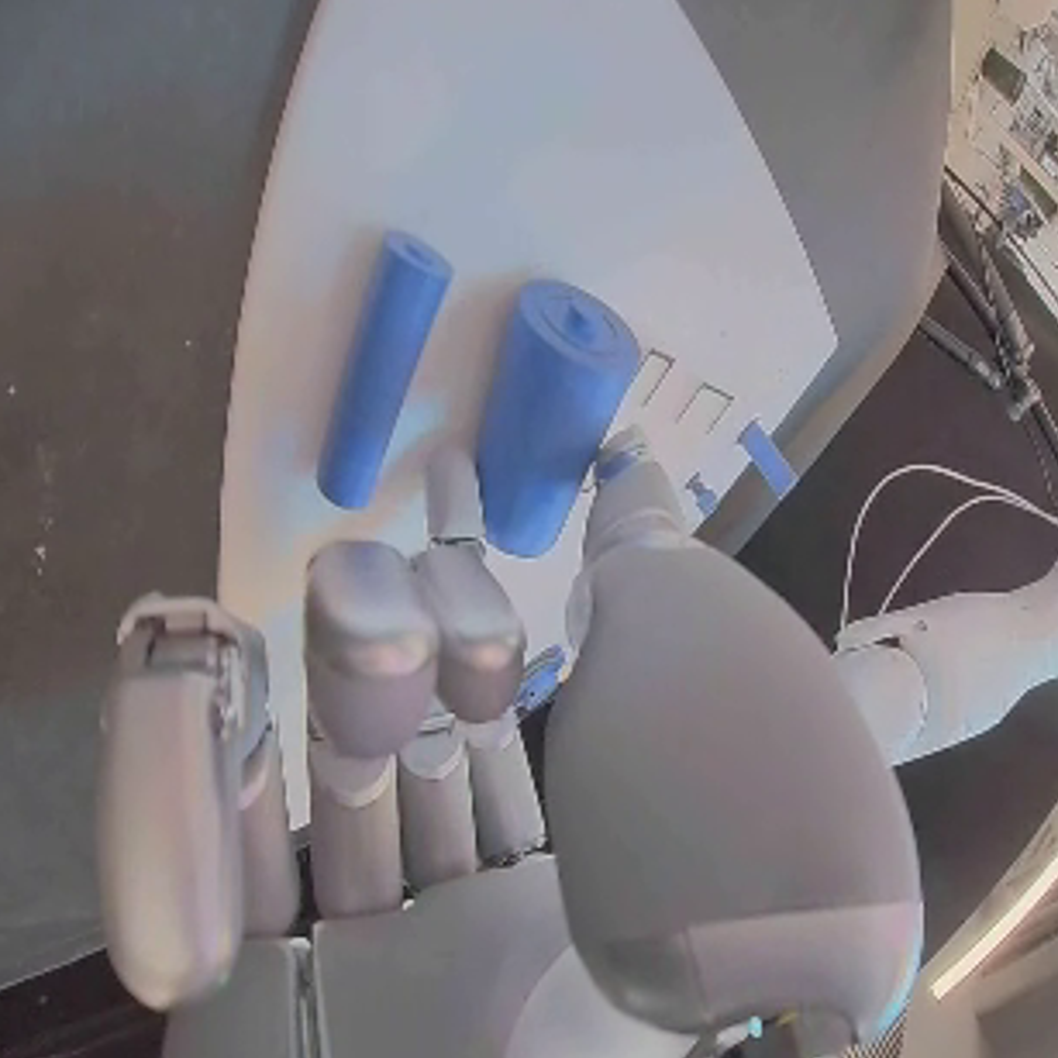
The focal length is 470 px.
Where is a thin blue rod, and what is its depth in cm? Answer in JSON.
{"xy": [384, 367], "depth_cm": 8.3}
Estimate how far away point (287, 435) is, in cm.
9.3
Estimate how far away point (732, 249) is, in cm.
14.7
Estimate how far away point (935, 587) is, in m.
0.578
